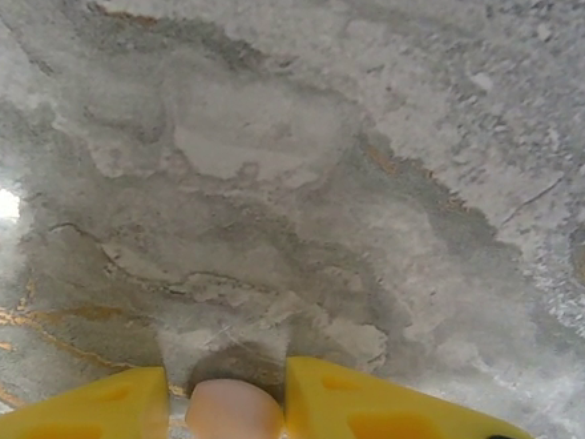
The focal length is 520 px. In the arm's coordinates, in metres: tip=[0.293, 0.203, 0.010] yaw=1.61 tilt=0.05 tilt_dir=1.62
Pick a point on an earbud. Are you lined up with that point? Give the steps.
Earbud: pixel (235, 421)
Where the gripper would land: (224, 384)
Offset right in the picture ≈ 0.002 m
Offset up in the picture ≈ 0.001 m
Picture right, in the arm's axes = (cos(yaw), sin(yaw)) = (cos(1.61), sin(1.61)) = (-0.039, 0.999)
Picture up, in the arm's axes = (-sin(yaw), cos(yaw)) = (-0.999, -0.039)
Move = offset right * picture right + offset up * picture up = 0.002 * (-0.039, 0.999) + 0.001 * (-0.999, -0.039) = (-0.001, 0.002) m
Target = tip + move = (0.293, 0.203) + (-0.001, 0.002) = (0.292, 0.205) m
Length of the move = sqrt((-0.001)^2 + 0.002^2) = 0.002 m
Lined up (within 0.02 m)? 0.002 < 0.02, so yes
